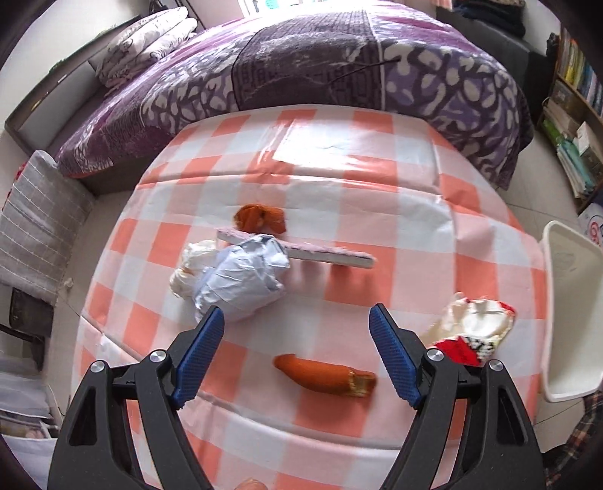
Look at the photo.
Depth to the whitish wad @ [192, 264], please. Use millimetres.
I'd say 195 millimetres.
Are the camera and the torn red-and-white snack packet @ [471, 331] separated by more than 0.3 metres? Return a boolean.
false
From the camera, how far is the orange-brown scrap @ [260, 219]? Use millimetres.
219 millimetres.
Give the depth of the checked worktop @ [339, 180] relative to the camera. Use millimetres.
Maybe 230 millimetres.
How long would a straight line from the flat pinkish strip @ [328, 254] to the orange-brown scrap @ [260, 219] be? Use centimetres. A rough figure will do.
Roughly 8 centimetres in a straight line.
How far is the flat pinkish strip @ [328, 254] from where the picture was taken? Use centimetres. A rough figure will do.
Looks like 18 centimetres.
